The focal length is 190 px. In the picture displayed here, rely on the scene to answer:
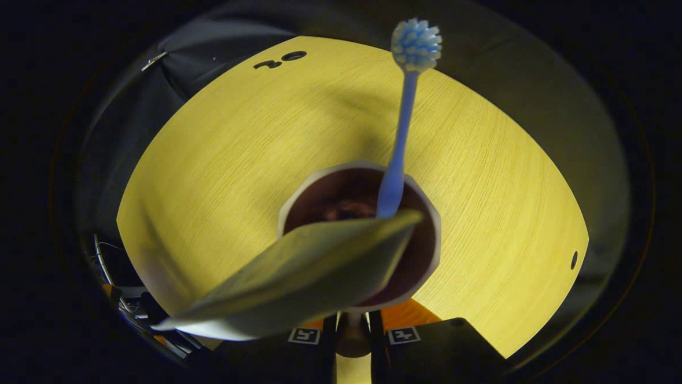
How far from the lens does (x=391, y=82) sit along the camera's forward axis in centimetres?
23.7

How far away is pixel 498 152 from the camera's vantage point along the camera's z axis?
197 millimetres

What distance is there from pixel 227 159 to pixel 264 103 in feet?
0.36

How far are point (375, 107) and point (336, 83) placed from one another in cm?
8.1

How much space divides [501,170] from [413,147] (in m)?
0.14

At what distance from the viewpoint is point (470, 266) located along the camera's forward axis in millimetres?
161

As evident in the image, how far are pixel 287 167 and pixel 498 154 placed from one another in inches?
11.62

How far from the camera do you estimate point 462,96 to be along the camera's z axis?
22.7 cm

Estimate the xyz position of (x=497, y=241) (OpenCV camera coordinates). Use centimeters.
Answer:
(19.8, 6.9, 16.5)

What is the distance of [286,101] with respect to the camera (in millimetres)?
235

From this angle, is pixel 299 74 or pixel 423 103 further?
pixel 299 74

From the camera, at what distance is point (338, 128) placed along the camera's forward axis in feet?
0.71

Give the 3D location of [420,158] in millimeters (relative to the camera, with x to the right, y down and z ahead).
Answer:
(92, -45, 200)

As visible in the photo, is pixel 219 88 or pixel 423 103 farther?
pixel 219 88

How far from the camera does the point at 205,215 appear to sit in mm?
194

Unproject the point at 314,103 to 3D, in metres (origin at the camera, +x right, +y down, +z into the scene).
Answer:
(-0.037, -0.139, 0.230)

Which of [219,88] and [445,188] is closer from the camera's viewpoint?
[445,188]

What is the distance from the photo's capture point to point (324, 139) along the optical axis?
21.2 centimetres

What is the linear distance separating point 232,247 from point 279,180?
0.348 feet

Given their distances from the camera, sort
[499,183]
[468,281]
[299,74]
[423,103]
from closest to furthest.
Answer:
[468,281] → [499,183] → [423,103] → [299,74]

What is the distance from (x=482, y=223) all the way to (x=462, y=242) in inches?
1.61

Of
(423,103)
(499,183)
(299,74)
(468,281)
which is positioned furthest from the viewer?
(299,74)

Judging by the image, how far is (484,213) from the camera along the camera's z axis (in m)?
0.18
